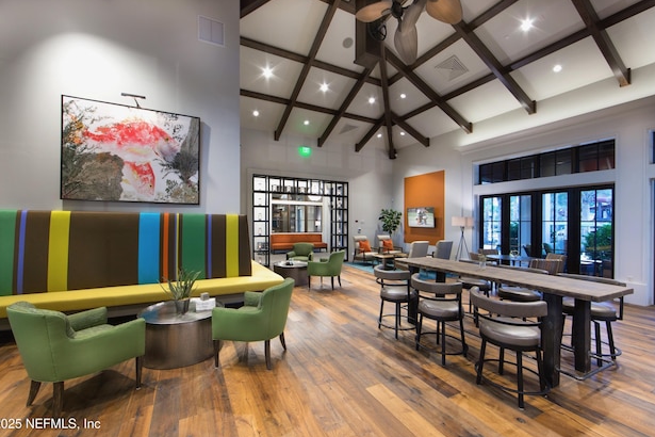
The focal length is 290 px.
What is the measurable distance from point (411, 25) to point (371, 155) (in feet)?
25.6

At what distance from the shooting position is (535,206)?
22.2 ft

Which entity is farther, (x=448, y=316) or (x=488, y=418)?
(x=448, y=316)

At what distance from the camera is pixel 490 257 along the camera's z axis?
5.83 metres

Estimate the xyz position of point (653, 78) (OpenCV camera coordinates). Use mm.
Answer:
(5597, -2408, 5016)

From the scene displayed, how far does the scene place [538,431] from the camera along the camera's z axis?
6.44 feet

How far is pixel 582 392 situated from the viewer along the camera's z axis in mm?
2408

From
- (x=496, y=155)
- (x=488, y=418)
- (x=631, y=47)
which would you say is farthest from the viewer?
(x=496, y=155)

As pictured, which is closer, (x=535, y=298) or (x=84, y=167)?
(x=535, y=298)

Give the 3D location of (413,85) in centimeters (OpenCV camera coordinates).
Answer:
(236, -364, 791)

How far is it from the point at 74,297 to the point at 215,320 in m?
1.84

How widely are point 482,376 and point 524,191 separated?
5845 mm

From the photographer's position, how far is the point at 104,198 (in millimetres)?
3964

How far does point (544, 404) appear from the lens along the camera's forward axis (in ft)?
7.41

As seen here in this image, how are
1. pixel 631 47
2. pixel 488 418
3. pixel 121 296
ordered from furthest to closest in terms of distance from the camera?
pixel 631 47, pixel 121 296, pixel 488 418

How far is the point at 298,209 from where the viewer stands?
10.9 meters

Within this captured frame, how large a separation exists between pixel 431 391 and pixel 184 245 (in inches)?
142

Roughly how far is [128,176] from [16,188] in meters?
1.22

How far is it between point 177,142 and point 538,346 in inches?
195

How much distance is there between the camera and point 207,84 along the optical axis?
15.2ft

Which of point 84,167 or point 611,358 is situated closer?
point 611,358

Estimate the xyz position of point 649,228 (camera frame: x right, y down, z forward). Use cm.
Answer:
(558, 17, 508)

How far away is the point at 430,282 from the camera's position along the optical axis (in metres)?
2.87
